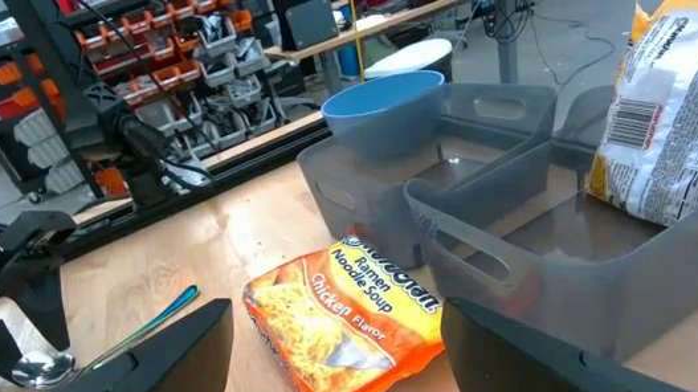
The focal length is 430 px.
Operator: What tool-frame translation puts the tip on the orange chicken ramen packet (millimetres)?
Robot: 22 mm right, 83 mm down and 132 mm forward
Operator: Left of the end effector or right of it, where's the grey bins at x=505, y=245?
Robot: right
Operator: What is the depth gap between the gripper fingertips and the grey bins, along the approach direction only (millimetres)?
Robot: 93 mm
